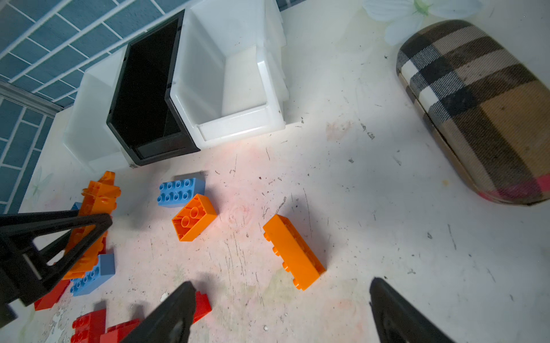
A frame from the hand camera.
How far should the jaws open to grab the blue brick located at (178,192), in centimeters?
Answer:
roughly 3.5 cm
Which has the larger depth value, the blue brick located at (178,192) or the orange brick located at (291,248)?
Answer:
the blue brick
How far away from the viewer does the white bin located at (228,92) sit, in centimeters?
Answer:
roughly 30.4 cm
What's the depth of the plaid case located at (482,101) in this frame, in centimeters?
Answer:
roughly 14.8 cm
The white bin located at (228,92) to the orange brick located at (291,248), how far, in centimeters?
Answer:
roughly 24.4 cm
